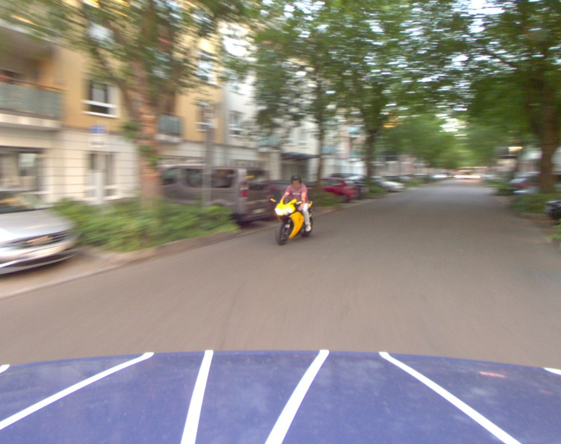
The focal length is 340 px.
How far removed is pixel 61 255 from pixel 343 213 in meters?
13.7

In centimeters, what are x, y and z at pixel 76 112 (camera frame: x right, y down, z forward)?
(-766, -405, 1117)

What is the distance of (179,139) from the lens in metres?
15.9

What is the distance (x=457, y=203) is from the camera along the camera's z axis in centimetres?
2188

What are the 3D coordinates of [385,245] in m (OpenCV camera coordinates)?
(2.47, 0.52, 9.39)

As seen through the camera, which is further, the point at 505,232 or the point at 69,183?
the point at 505,232

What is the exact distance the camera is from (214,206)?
33.9ft

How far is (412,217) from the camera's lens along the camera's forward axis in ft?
49.0

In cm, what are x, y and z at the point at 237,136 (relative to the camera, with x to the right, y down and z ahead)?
(-272, -518, 2019)

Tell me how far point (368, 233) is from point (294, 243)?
126 inches

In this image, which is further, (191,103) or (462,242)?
(191,103)

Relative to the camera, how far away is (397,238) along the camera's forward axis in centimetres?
1041

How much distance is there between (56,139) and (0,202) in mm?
5717

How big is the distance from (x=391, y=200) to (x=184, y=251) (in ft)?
65.0

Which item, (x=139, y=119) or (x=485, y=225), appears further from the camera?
(x=485, y=225)

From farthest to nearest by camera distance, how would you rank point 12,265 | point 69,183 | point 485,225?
point 485,225, point 69,183, point 12,265

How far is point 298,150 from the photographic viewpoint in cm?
2962

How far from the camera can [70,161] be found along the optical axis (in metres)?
11.2

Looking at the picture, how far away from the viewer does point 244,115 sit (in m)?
21.8

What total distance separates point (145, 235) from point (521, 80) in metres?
17.5

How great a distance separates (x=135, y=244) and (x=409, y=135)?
33605mm

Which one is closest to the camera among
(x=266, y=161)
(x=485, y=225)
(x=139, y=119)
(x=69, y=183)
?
(x=139, y=119)

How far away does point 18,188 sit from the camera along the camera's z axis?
11.8 m
